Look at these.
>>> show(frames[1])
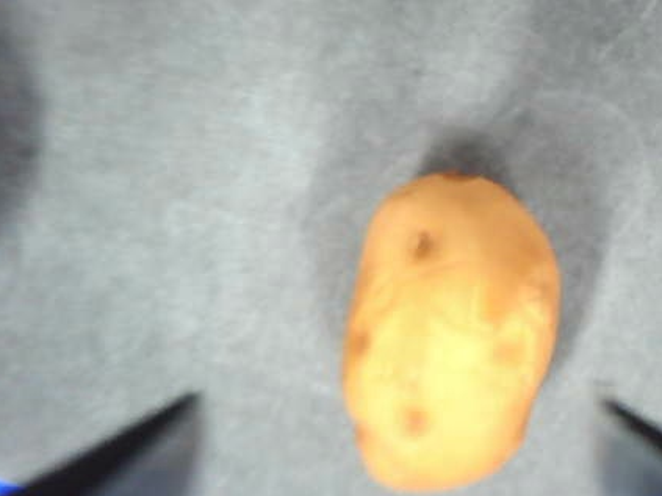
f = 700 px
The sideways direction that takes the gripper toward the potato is right.
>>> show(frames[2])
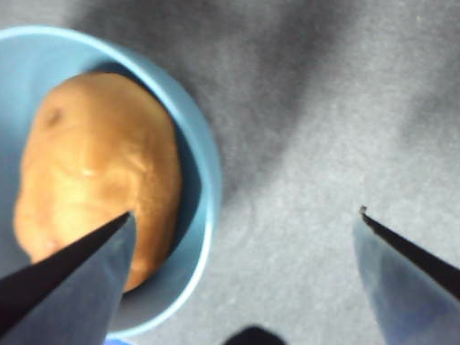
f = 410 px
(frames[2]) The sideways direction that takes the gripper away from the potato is right.
